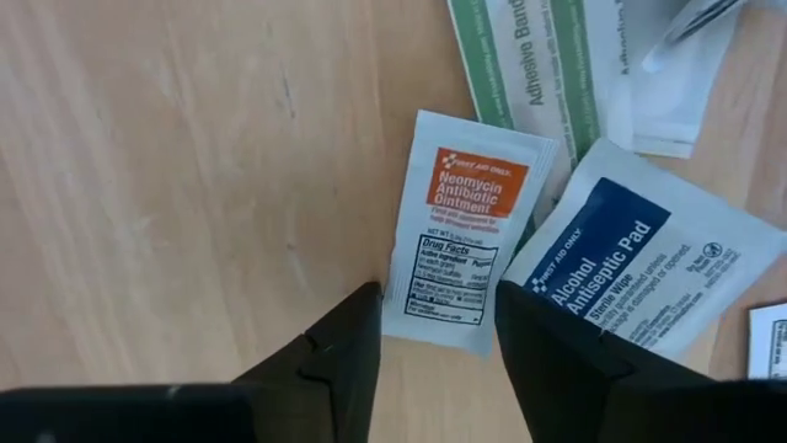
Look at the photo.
[request] Tell me the distance from the viewpoint to the blue wipe packet seen at [621, 266].
1: 11 cm 2: 7 cm 3: 5 cm
[reply] 1
[request] Estimate depth: the orange ointment packet seen at [461, 234].
1: 5 cm 2: 10 cm 3: 20 cm 4: 3 cm
[reply] 2
[request] Can I get the width of the orange ointment packet seen at [461, 234]?
1: 3 cm 2: 6 cm
[reply] 1
[request] Find the real distance, not the image one, between the orange ointment packet seen at [461, 234] and the blue wipe packet seen at [621, 266].
1: 10 cm 2: 3 cm 3: 4 cm 4: 7 cm
[reply] 3
